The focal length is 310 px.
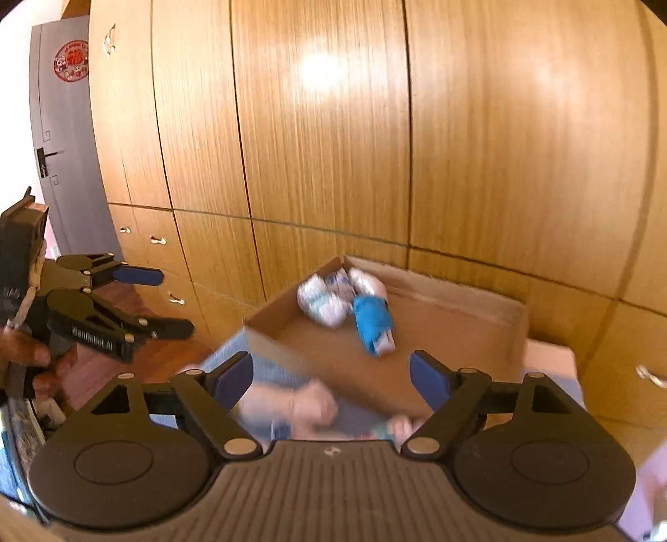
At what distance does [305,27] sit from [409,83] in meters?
0.187

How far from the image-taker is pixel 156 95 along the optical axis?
0.577 meters

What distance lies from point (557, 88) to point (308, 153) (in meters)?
0.368

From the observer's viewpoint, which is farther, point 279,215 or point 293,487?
point 279,215

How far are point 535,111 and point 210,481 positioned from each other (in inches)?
16.12

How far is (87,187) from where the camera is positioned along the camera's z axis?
1332 mm

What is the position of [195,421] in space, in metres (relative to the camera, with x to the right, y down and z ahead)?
(-0.032, 0.031, 0.065)

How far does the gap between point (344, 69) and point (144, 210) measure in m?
0.786

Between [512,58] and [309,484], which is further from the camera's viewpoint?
[512,58]

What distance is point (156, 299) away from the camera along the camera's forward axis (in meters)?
1.133

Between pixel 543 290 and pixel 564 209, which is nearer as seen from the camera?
pixel 564 209

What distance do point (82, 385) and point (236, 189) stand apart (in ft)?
3.810

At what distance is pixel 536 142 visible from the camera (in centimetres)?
28.4

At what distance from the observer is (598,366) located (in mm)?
348

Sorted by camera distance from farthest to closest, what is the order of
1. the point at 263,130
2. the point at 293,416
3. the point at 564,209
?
the point at 263,130 → the point at 564,209 → the point at 293,416

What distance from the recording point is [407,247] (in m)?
0.452

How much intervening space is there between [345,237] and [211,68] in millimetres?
420

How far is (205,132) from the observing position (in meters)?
0.553

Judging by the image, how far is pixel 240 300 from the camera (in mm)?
764

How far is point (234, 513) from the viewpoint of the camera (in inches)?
1.55

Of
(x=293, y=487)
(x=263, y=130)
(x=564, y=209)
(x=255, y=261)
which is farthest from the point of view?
(x=255, y=261)

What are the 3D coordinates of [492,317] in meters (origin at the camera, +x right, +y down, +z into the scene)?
(0.200, 0.036, 0.365)

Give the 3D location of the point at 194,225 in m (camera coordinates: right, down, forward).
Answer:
(-0.344, -0.155, 0.723)
